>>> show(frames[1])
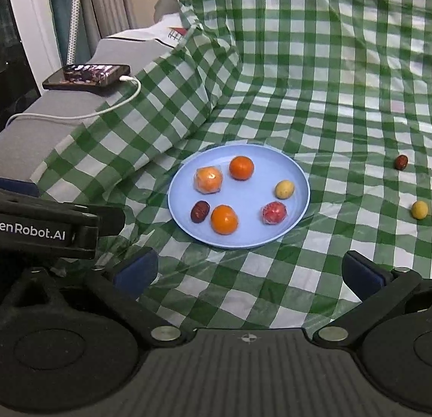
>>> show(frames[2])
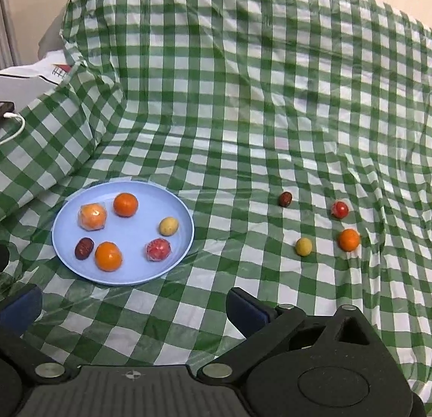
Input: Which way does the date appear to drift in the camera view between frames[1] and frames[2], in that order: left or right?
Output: Left
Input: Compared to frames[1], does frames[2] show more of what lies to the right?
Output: Yes
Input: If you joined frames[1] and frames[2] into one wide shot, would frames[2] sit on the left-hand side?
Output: No
